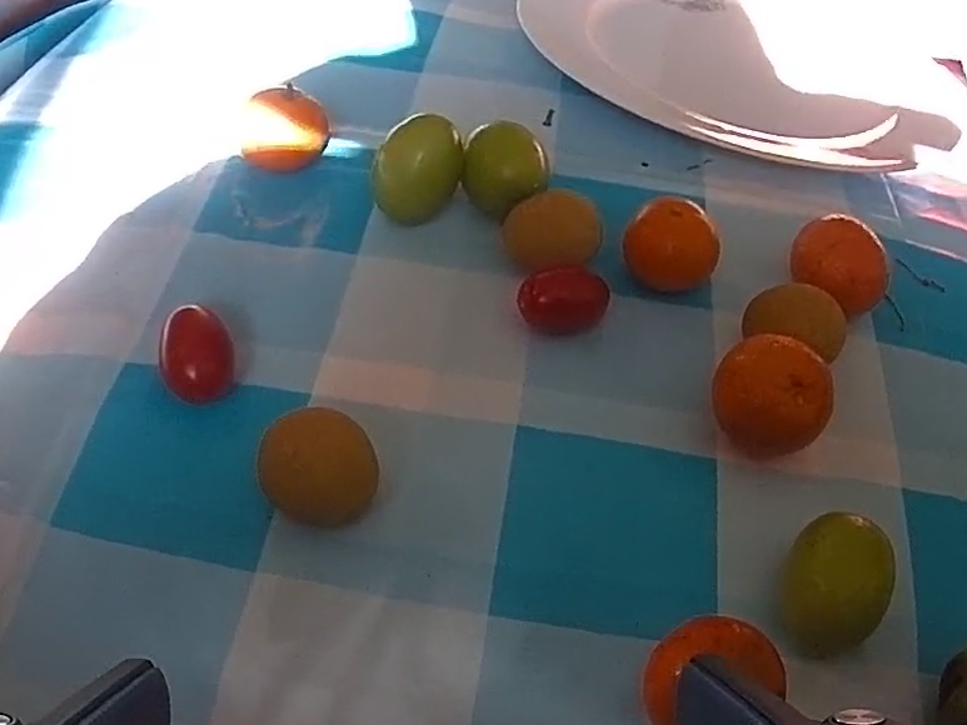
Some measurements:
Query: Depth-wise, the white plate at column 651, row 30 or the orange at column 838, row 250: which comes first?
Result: The orange
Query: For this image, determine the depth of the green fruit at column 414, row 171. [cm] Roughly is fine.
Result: About 28cm
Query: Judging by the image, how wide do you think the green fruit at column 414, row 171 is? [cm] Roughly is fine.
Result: About 3cm
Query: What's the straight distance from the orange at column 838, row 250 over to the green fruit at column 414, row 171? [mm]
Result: About 135mm
